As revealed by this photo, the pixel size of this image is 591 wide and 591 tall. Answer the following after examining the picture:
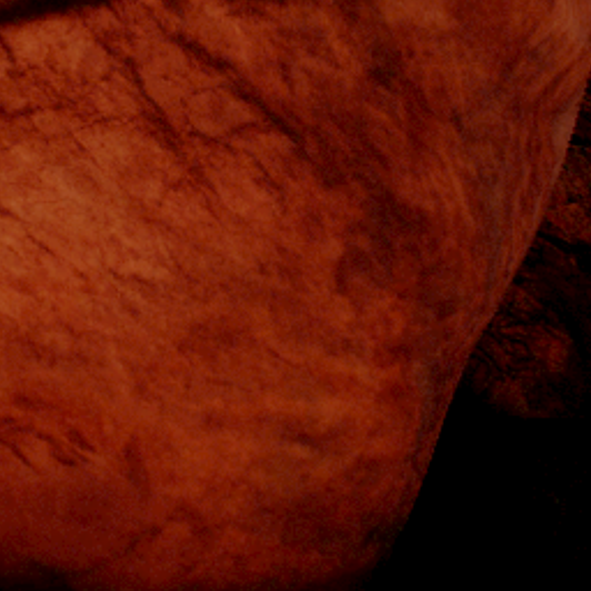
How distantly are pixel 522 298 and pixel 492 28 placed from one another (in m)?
7.75

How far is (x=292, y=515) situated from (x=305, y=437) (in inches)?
40.5

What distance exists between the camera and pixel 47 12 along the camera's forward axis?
615 cm

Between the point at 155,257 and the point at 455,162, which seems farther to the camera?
the point at 455,162

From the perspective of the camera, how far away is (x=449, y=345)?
28.0 ft

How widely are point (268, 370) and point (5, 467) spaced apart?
2744mm

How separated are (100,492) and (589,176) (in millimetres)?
11485

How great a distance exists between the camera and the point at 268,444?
25.7ft

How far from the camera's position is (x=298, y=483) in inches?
324

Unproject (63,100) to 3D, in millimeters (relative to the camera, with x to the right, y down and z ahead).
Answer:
(-2102, -1758, 6308)

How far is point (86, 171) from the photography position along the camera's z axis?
649cm

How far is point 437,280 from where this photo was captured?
7.73 m

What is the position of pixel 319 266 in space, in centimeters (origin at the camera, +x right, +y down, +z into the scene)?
(21, -32, 721)

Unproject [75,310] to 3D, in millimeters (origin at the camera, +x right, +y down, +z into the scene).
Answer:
(-2043, 116, 6801)

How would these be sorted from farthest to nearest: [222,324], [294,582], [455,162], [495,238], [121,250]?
[294,582] > [495,238] > [455,162] > [222,324] > [121,250]

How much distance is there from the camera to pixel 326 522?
8.84 m

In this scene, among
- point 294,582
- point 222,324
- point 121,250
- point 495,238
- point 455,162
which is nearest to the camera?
point 121,250

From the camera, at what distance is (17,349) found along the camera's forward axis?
6.93 m

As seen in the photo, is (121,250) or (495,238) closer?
(121,250)

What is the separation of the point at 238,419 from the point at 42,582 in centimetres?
264

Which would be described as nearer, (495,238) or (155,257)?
(155,257)

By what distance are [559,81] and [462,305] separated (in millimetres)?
2998

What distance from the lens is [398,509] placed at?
9.71m
